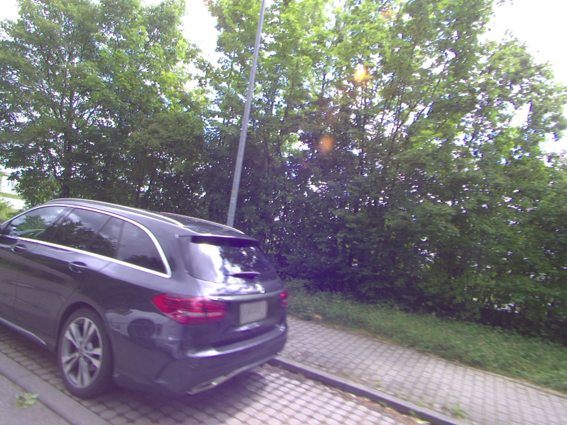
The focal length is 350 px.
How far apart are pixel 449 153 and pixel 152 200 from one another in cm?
813

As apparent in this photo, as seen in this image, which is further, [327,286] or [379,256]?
[327,286]

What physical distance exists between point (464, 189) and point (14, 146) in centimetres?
1278

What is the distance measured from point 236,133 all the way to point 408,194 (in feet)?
12.3

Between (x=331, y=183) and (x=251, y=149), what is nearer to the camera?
(x=331, y=183)

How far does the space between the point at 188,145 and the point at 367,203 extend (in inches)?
171

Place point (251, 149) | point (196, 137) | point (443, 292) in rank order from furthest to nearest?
point (251, 149)
point (196, 137)
point (443, 292)

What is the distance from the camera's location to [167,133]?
9228 millimetres

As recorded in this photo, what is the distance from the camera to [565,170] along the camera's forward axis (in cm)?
778

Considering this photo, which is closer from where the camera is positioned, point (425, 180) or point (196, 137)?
point (425, 180)

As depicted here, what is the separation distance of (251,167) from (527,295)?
6277mm

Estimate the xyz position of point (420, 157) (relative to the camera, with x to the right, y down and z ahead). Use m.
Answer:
(2.32, -0.90, 6.07)

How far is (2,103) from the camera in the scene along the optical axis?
1156 cm

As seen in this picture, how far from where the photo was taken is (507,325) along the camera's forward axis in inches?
285

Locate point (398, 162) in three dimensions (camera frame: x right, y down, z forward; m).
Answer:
(2.51, -1.06, 7.75)

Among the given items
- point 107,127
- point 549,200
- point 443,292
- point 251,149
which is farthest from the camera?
point 107,127

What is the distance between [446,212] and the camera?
20.1 ft

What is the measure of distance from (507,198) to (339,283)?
3.91 metres

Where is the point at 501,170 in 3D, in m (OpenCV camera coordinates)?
(4.17, -0.77, 6.84)

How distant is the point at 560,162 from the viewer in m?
7.79

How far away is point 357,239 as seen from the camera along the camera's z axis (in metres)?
7.02

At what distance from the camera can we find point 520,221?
20.7 ft

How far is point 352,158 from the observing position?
8.59 m
